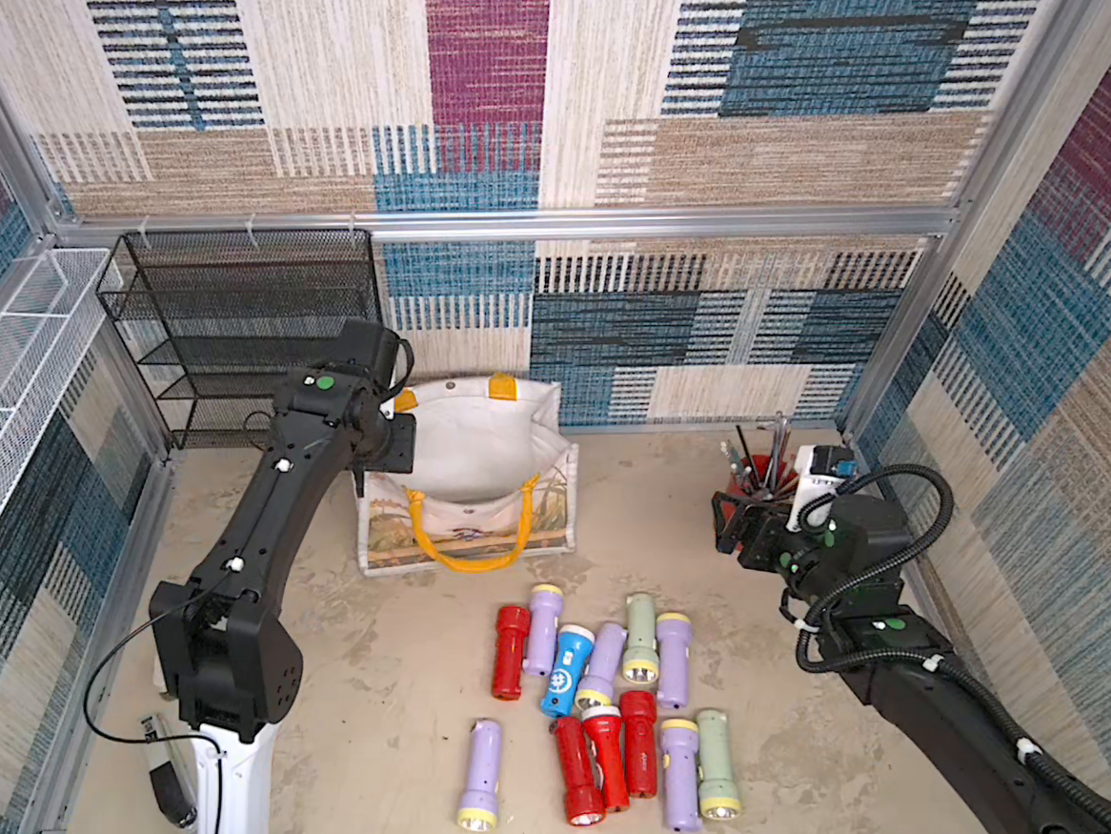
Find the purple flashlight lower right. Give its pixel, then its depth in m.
(681, 748), 0.862 m
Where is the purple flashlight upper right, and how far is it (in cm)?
(674, 629), 95.3 cm
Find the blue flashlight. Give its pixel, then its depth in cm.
(572, 660), 92.6 cm
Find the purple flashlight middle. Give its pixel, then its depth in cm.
(596, 687), 90.2 cm
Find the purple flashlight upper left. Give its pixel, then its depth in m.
(545, 600), 0.989 m
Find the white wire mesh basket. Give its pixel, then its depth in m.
(37, 340), 0.870 m
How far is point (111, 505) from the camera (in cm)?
112.8
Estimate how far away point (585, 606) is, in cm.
101.9
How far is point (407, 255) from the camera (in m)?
1.018
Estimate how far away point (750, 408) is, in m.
1.258
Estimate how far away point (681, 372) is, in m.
1.194
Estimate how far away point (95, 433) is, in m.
1.079
